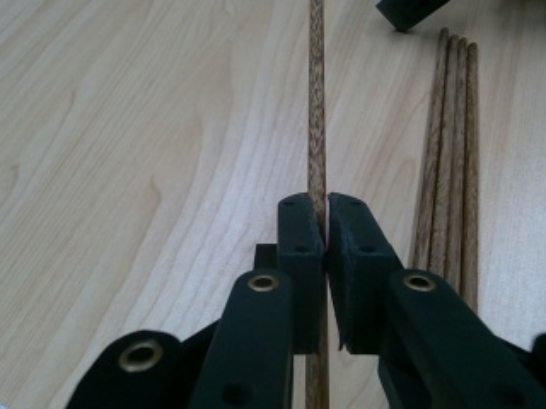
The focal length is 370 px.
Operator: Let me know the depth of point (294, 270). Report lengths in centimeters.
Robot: Depth: 7.7 cm.
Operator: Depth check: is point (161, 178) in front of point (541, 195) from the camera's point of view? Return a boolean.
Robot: False
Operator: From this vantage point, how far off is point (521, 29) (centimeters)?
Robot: It's roughly 21.5 cm from the lens.
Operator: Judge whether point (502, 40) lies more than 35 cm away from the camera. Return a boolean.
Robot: False
